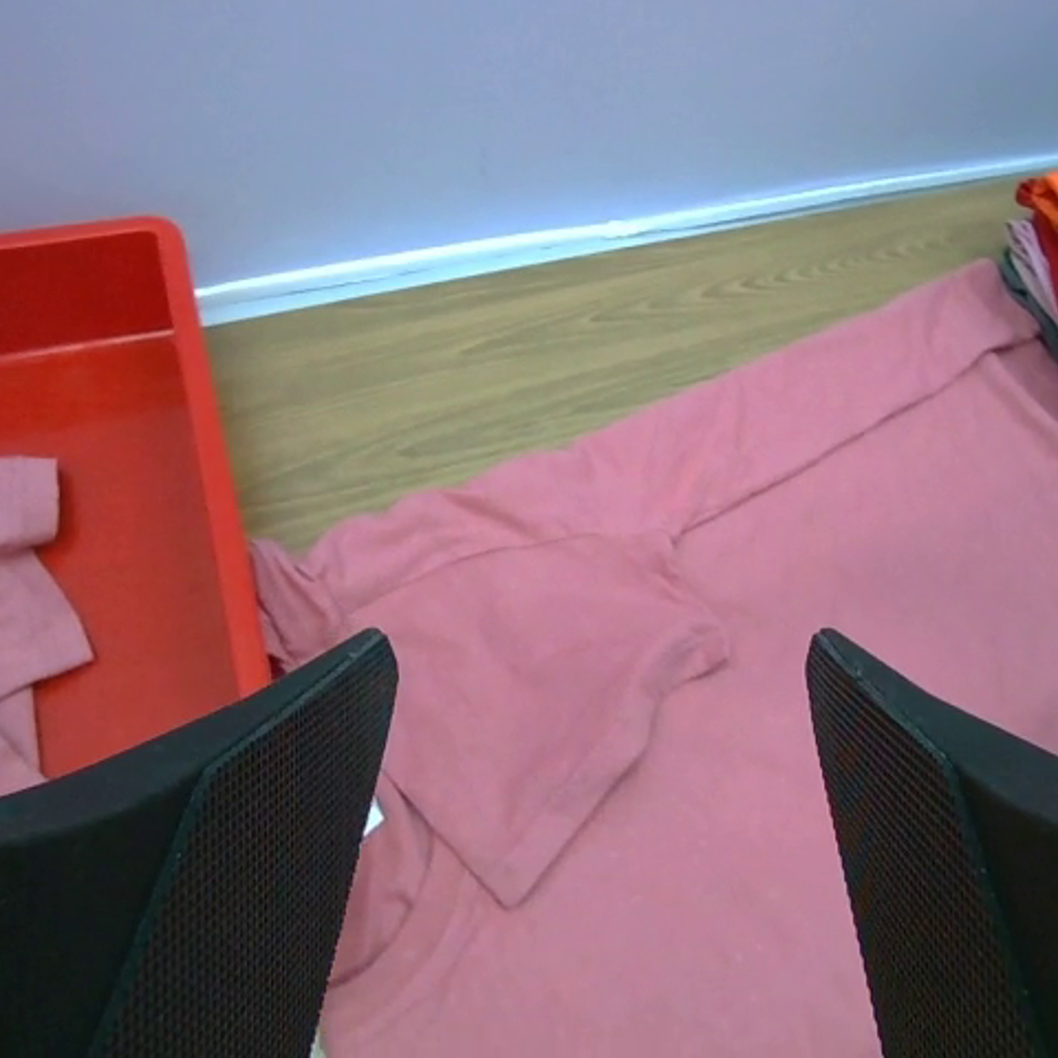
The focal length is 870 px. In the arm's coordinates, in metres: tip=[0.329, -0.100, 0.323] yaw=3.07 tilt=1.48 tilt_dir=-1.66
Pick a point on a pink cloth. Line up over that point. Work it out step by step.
Pink cloth: pixel (598, 871)
Spot straight below the gripper: (529, 947)
Gap right in the image ≈ 0.031 m
Gap up in the image ≈ 0.035 m
Image right, in the arm's axes = (cos(yaw), sin(yaw)) = (cos(3.07), sin(3.07)) = (-0.997, 0.072)
Image up, in the arm's axes = (-sin(yaw), cos(yaw)) = (-0.072, -0.997)
Move = gap right × image right + gap up × image up = 0.031 × (-0.997, 0.072) + 0.035 × (-0.072, -0.997) = (-0.033, -0.033) m
Target = tip + move = (0.329, -0.100) + (-0.033, -0.033) = (0.296, -0.133) m
Length of the move = √((-0.033)² + (-0.033)²) = 0.047 m
Lined up to begin with (within 0.02 m)? 0.047 ≥ 0.02, so no
